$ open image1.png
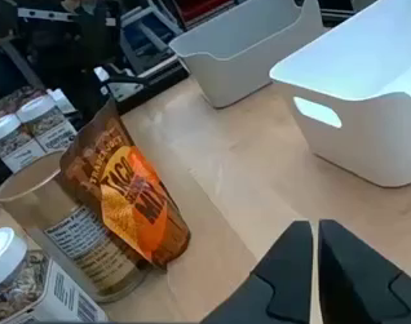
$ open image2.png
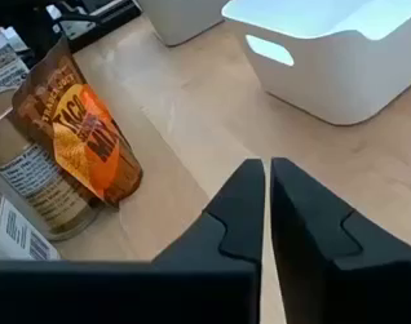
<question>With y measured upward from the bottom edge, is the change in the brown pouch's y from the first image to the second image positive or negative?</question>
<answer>positive</answer>
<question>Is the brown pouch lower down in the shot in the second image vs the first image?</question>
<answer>no</answer>
